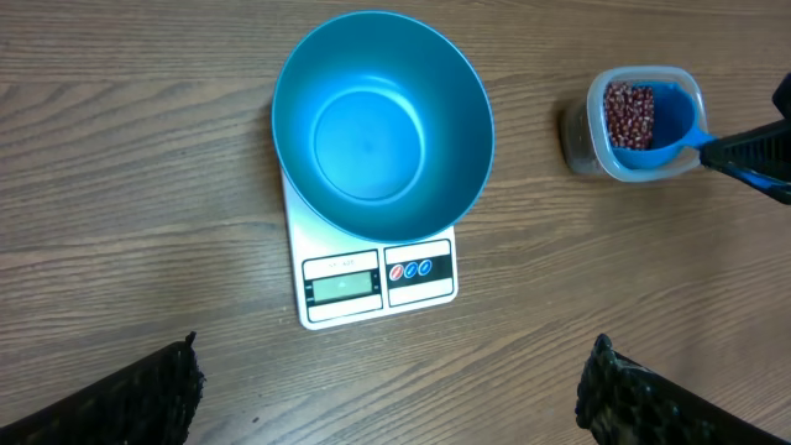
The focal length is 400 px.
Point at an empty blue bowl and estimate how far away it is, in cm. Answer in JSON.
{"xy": [382, 124], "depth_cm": 35.2}
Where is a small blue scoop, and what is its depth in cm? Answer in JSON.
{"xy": [663, 130], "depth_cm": 43.1}
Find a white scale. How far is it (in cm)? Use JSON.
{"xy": [378, 277], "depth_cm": 36.1}
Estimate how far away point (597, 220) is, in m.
0.480
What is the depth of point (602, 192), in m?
0.486
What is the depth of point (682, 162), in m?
0.437
